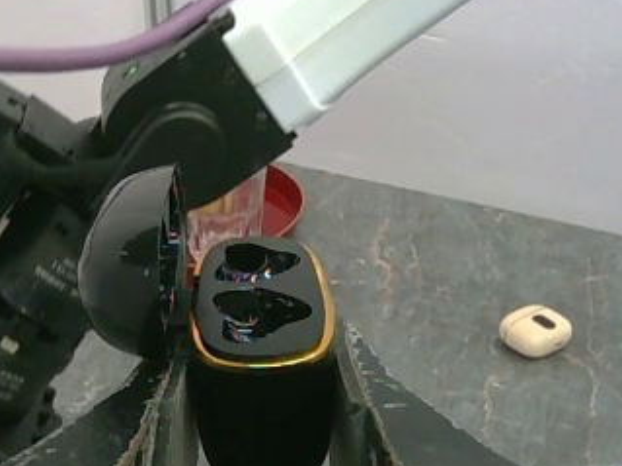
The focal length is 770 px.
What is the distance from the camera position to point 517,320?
23.79 inches

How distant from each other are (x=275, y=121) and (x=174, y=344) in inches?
7.36

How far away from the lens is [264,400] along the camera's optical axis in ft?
0.372

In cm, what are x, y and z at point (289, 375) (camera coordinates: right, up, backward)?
(-0.3, -2.1, -11.2)

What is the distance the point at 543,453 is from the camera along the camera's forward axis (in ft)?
1.647

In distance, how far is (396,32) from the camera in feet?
0.981

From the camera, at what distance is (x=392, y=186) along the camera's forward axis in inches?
35.10

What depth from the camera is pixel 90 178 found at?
0.286 metres

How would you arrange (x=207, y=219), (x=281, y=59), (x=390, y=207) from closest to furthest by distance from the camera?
(x=281, y=59) < (x=207, y=219) < (x=390, y=207)

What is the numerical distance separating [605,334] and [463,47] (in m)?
0.355

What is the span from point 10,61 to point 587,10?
61.9cm

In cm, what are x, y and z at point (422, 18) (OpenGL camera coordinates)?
(4.3, 8.3, -30.0)

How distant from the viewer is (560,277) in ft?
2.322

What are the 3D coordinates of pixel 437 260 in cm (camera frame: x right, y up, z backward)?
(12.0, -2.6, -73.5)

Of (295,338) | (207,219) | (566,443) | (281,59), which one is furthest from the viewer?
(207,219)

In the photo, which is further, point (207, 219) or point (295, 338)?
point (207, 219)

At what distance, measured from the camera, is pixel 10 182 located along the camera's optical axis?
0.943ft

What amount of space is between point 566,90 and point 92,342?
0.530 meters

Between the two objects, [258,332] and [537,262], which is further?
[537,262]

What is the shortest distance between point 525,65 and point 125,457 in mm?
787

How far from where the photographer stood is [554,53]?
788 mm

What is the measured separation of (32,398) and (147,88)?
140 millimetres

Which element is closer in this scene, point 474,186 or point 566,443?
point 566,443
